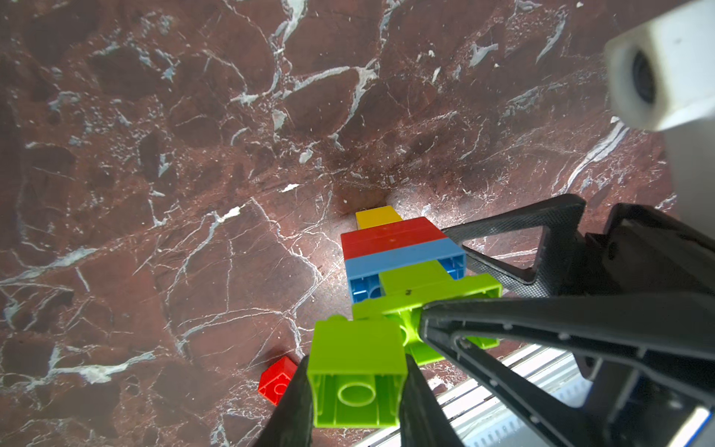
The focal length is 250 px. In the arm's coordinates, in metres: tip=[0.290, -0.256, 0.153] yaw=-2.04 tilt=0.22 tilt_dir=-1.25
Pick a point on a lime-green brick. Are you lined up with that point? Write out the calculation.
Lime-green brick: at (356, 349)
Going straight down, the gripper lands at: (357, 364)
Error right in the image ≈ -0.001 m
Error up in the image ≈ 0.014 m
Image right, in the arm's axes = (cos(yaw), sin(yaw)) = (cos(-2.04), sin(-2.04)) = (-0.452, -0.892)
Image up, in the arm's axes = (-sin(yaw), cos(yaw)) = (0.892, -0.452)
Move = error right * image right + error up * image up = -0.001 * (-0.452, -0.892) + 0.014 * (0.892, -0.452) = (0.013, -0.005) m
Target = tip + move = (0.290, -0.256) + (0.013, -0.005) = (0.303, -0.261) m
Distance to move = sqrt(0.013^2 + (-0.005)^2) = 0.014 m
Lined up (within 0.02 m)? 0.014 < 0.02, so yes
